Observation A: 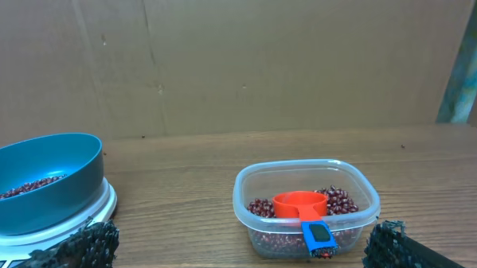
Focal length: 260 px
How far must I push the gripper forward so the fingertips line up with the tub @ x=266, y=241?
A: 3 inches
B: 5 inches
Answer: B: 5 inches
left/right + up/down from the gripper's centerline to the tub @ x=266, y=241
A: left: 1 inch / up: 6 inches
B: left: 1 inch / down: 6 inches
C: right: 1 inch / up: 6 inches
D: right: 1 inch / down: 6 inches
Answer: D: right: 1 inch / down: 6 inches
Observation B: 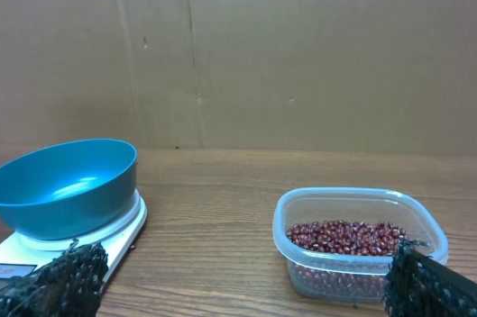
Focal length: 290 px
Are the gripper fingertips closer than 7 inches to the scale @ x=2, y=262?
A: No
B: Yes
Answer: A: No
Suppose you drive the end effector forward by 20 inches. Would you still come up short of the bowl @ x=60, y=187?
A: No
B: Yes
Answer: A: No
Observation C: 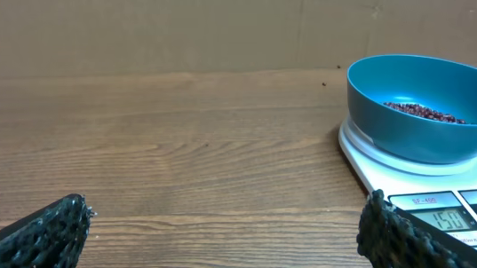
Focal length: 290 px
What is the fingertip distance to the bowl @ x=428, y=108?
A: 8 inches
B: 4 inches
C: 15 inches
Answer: C: 15 inches
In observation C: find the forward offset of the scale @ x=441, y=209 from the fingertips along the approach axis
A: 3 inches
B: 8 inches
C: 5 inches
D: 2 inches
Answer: C: 5 inches
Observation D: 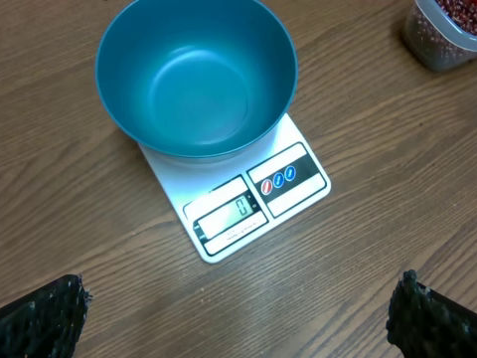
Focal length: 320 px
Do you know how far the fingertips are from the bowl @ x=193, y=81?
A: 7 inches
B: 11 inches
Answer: B: 11 inches
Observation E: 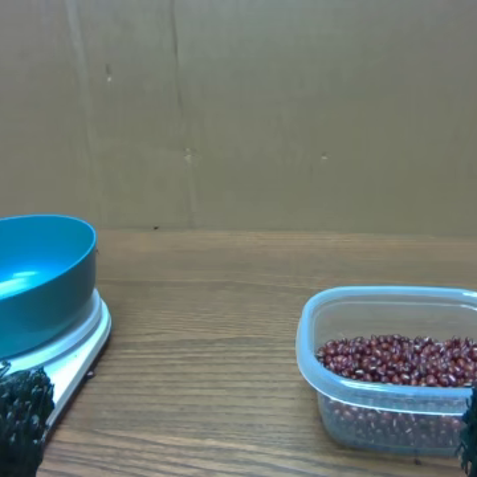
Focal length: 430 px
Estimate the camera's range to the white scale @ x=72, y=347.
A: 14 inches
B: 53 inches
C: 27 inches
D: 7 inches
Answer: A: 14 inches
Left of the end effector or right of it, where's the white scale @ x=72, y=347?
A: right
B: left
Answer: B: left
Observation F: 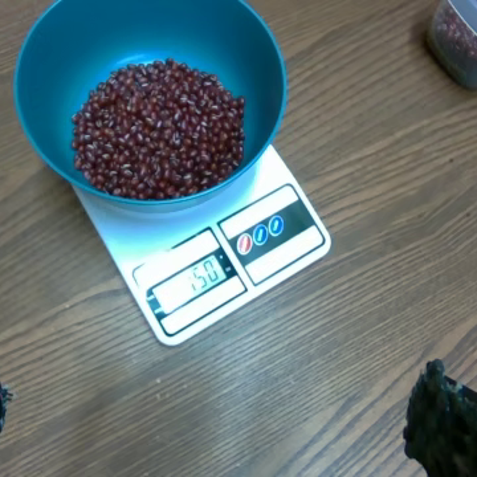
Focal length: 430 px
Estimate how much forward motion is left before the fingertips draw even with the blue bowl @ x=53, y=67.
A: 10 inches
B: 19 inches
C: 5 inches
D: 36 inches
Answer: A: 10 inches
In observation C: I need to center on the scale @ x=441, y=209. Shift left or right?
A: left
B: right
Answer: B: right
